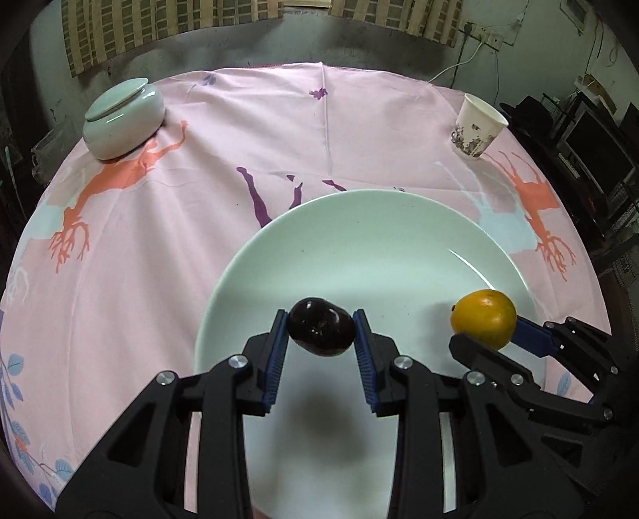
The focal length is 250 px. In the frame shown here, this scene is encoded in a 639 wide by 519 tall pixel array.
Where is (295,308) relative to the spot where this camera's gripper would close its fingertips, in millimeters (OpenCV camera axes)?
(-11, -9, -17)

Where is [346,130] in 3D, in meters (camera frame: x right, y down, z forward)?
(0.034, -0.155, 0.282)

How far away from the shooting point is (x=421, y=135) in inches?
11.76

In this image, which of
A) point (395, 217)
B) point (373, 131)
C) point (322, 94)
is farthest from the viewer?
point (322, 94)

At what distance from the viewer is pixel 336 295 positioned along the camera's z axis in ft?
0.553

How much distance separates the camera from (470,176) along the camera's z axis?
0.872 ft

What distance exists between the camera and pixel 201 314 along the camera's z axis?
6.05 inches

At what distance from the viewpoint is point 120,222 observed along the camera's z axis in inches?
7.32

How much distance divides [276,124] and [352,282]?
8.81 inches

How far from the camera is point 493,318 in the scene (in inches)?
4.11

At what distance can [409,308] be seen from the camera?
0.169m

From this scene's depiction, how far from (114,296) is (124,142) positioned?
0.218 m

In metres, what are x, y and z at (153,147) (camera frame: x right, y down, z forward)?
(-0.217, -0.139, 0.246)

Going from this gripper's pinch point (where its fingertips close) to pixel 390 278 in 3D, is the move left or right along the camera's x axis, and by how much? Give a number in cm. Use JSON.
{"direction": "right", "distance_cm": 5.3}

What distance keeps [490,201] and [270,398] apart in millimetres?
309

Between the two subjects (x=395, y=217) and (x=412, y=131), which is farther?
(x=412, y=131)

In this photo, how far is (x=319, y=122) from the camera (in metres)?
0.285

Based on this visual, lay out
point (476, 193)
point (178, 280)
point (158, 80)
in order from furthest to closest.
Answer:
point (158, 80), point (476, 193), point (178, 280)

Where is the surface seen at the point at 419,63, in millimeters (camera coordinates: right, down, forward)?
(406, -770, 712)

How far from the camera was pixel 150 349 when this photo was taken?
0.450 ft

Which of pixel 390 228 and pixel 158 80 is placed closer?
pixel 390 228

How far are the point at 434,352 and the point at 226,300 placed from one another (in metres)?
0.145

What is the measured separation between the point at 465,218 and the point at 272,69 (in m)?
0.432

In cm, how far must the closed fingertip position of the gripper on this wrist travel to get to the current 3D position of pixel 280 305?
3.7

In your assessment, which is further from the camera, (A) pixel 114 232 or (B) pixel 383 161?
(B) pixel 383 161

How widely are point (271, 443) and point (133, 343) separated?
12.2cm

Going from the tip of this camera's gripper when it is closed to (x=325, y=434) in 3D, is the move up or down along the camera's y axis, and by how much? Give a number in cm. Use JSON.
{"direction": "down", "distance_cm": 7.6}
